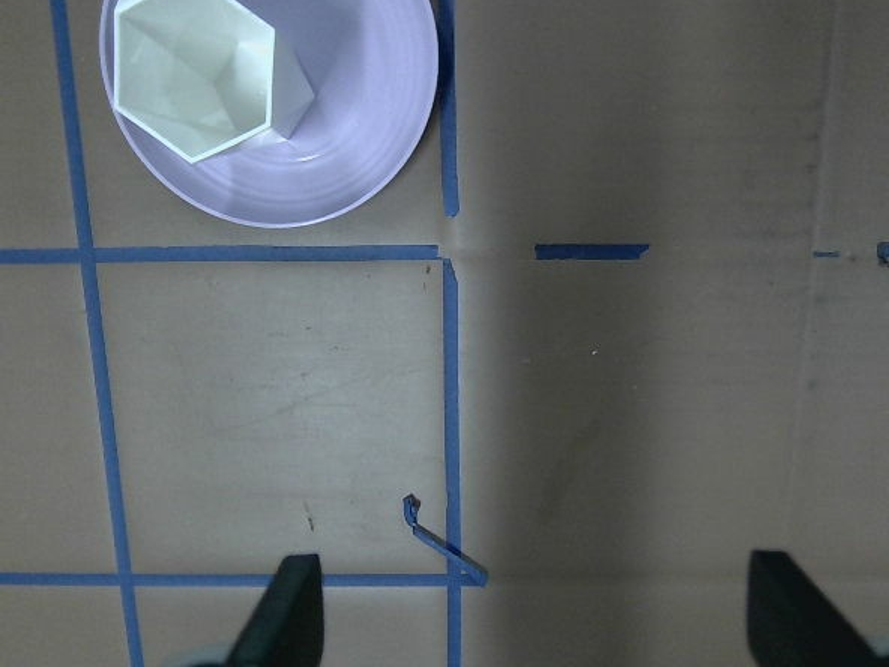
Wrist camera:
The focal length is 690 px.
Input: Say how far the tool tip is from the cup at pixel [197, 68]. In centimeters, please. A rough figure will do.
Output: The fingertips are 36 cm from the cup at pixel [197, 68].
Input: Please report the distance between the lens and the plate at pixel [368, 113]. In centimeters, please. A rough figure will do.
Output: Maybe 43 cm.
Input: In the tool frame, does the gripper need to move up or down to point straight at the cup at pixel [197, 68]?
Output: In the end effector's frame, the vertical direction toward the cup at pixel [197, 68] is up.
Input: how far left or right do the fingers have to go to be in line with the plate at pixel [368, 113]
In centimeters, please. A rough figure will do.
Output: Just about 8 cm left.
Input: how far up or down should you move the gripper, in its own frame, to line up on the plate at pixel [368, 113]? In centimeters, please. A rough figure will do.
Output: Looks like 15 cm up.
